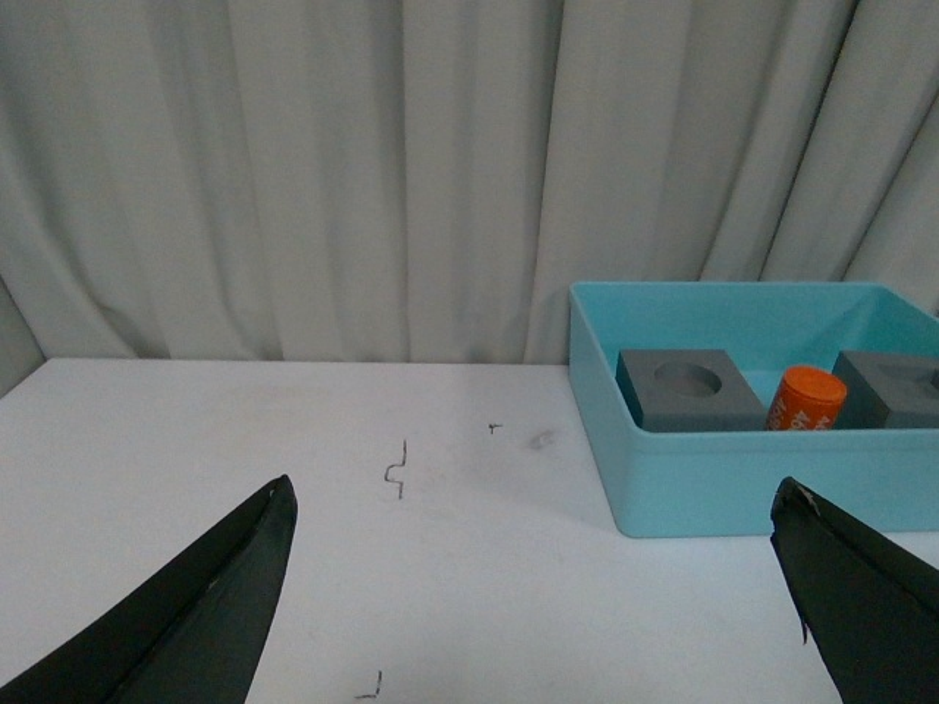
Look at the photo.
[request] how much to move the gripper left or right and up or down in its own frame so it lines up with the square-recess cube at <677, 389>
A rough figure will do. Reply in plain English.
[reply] Move the gripper 0.15 m right and 0.18 m down.
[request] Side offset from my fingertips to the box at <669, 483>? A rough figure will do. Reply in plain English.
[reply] It comes to 0.13 m right.
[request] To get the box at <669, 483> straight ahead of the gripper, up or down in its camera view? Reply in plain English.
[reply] Down, in the camera frame.
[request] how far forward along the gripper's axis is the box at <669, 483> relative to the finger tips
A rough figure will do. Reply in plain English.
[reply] It's 0.22 m.
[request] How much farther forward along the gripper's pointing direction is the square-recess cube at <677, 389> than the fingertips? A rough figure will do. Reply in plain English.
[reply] Looks like 0.30 m.
